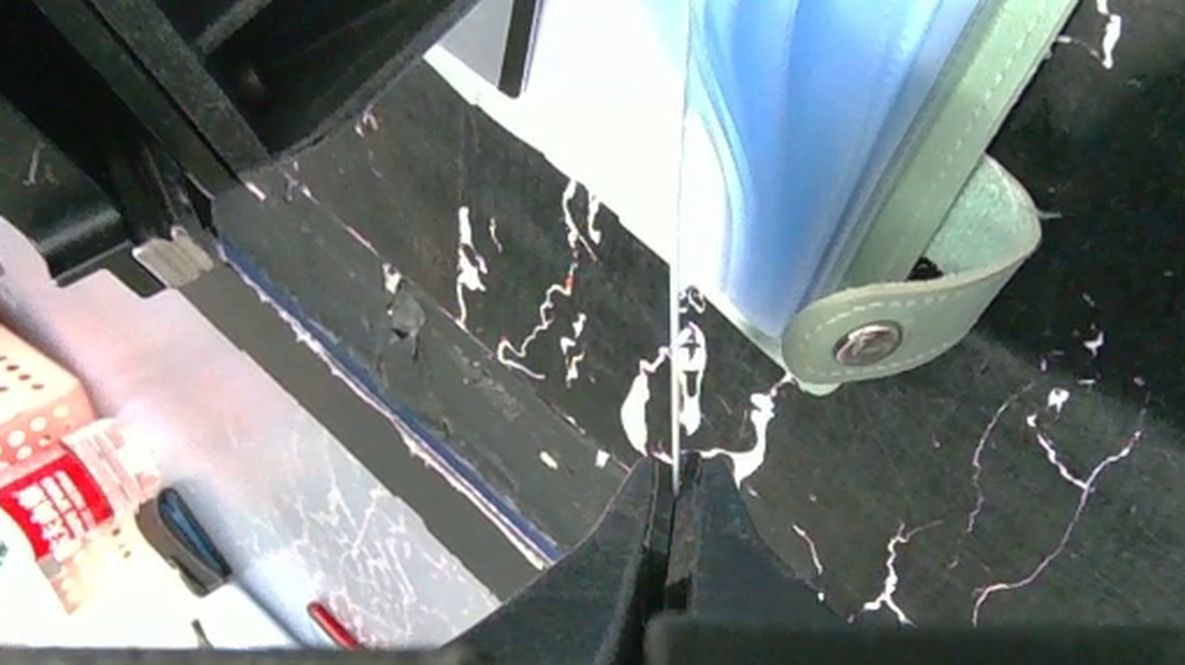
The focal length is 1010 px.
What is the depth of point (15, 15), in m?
0.114
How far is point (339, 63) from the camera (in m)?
0.147
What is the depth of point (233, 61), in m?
0.141
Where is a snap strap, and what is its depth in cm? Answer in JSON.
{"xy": [907, 290], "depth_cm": 13.4}
